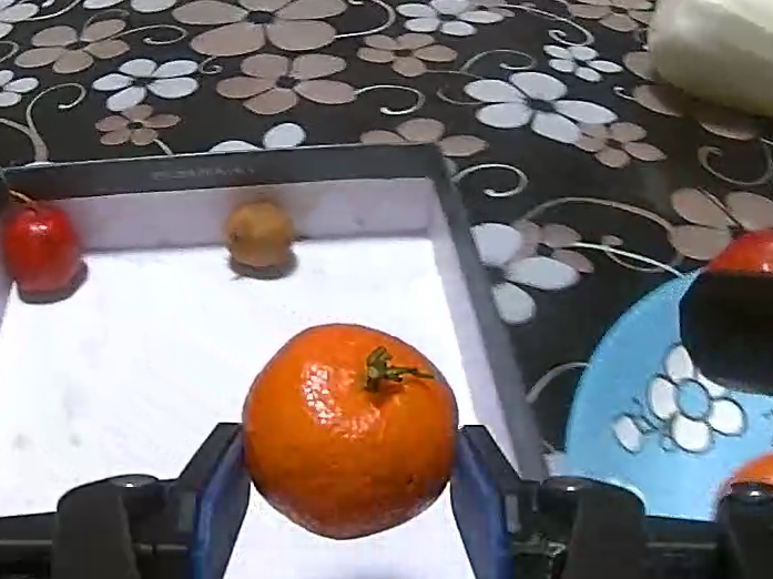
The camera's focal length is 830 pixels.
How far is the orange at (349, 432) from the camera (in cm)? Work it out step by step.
Physical size ≈ 3.8 cm
Opposite edges: (273, 355), (426, 509)
Size in pixels = √((426 - 273)² + (509 - 355)²) = 217 px
Depth = focal length × physical size / size in pixels = 830 × 3.8 / 217 = 14.5 cm
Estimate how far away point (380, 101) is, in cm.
42.4
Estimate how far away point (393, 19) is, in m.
0.500
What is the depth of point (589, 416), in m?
0.229
